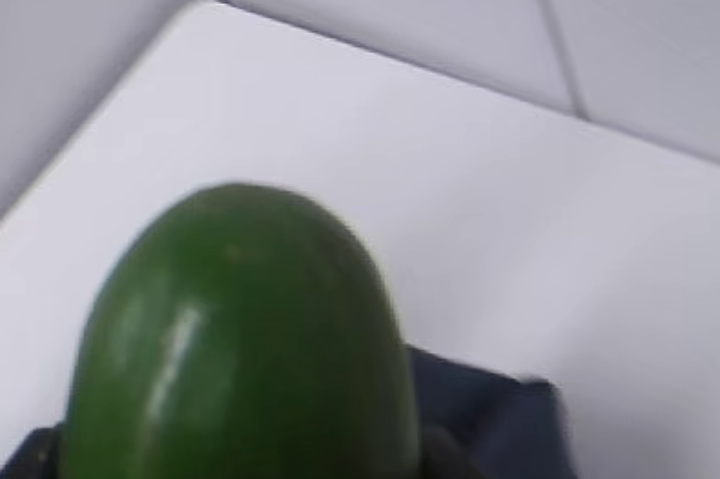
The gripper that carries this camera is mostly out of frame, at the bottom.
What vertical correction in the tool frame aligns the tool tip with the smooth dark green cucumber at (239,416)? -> up 0.026 m
